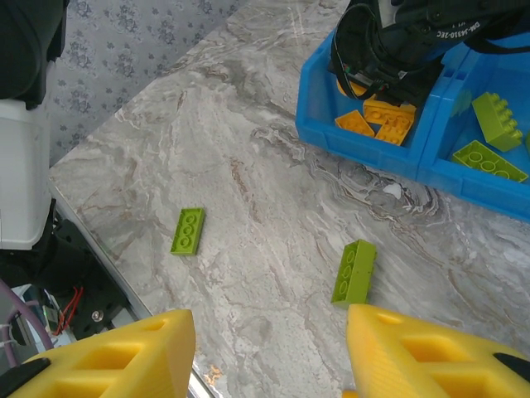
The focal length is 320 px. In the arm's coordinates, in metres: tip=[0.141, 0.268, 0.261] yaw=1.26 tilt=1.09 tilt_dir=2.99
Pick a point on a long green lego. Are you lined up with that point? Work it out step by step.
Long green lego: pixel (352, 285)
Where the gripper would land if lowered vertically: (349, 392)
Gap right in the picture ~ 0.019 m
Gap up in the picture ~ 0.082 m
Picture right, in the arm's axes = (cos(yaw), sin(yaw)) = (cos(1.26), sin(1.26)) = (0.306, 0.952)
Picture up, in the arm's axes = (-sin(yaw), cos(yaw)) = (-0.952, 0.306)
Move = gap right * picture right + gap up * picture up = 0.019 * (0.306, 0.952) + 0.082 * (-0.952, 0.306) = (-0.072, 0.043) m
Goal = tip + move = (0.141, 0.268) + (-0.072, 0.043) = (0.069, 0.311) m
Distance to move = sqrt((-0.072)**2 + 0.043**2) = 0.084 m
Lined up (within 0.02 m)? 0.084 >= 0.02, so no
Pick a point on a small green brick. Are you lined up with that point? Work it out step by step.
Small green brick: pixel (188, 231)
Where the gripper would land if lowered vertically: (349, 392)
Gap right in the picture ~ -0.175 m
Gap up in the picture ~ 0.184 m
Picture right, in the arm's axes = (cos(yaw), sin(yaw)) = (cos(1.26), sin(1.26)) = (0.306, 0.952)
Picture up, in the arm's axes = (-sin(yaw), cos(yaw)) = (-0.952, 0.306)
Move = gap right * picture right + gap up * picture up = -0.175 * (0.306, 0.952) + 0.184 * (-0.952, 0.306) = (-0.229, -0.110) m
Goal = tip + move = (0.141, 0.268) + (-0.229, -0.110) = (-0.088, 0.158) m
Distance to move = sqrt((-0.229)**2 + (-0.110)**2) = 0.254 m
Lined up (within 0.02 m)? 0.254 >= 0.02, so no
